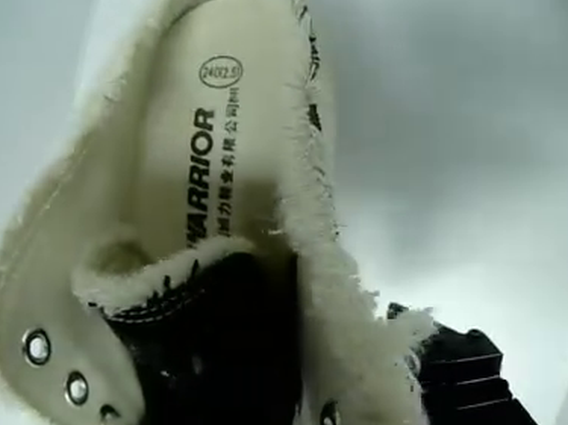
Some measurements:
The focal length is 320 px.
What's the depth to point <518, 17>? 100 millimetres
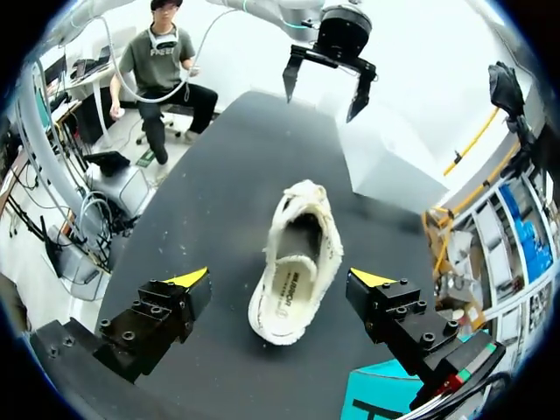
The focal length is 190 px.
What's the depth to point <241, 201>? 324 millimetres
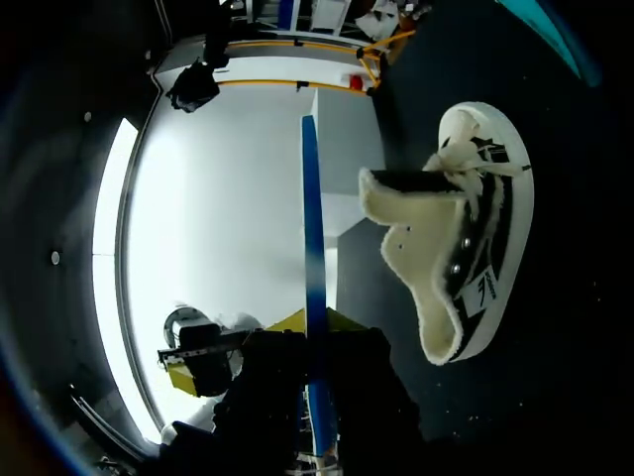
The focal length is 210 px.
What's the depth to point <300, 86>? 1149 millimetres
